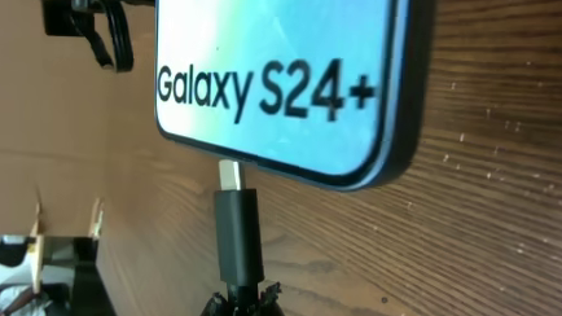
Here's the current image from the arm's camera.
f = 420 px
Q1. Tell me: pixel [17, 206] or pixel [481, 205], which is nearer the camera?
A1. Pixel [481, 205] is closer.

Q2. Looking at this photo, what's the depth of pixel [492, 145], in millimetres?
A2. 168 mm or so.

Q3. whats closer to the camera pixel [56, 174] or pixel [377, 53]
A3. Pixel [377, 53] is closest.

Q4. am i right that pixel [184, 48] is further from camera than pixel [263, 31]
A4. Yep.

Q5. Roughly how far is pixel [184, 48] from pixel [17, 206] in the actual scene, in millimetres?
A5. Looks like 752 mm.

Q6. What's the straight distance from pixel [481, 205] over to pixel [263, 31], in millimetres?
A6. Looks like 131 mm.

Q7. In the actual world, pixel [492, 145] is how far from pixel [377, 53], in millimetres?
A7. About 131 mm, straight-line.

